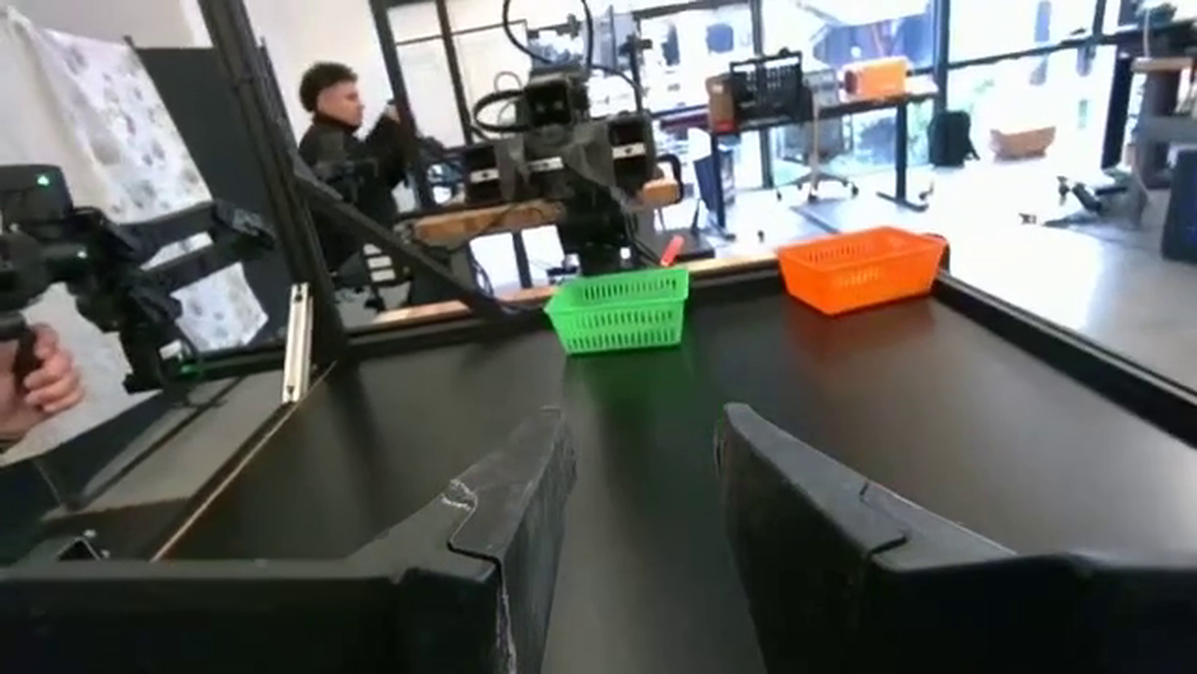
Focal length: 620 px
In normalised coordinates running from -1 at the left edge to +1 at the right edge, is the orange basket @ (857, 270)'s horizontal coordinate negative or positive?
positive
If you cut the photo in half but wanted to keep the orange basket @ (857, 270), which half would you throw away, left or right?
left
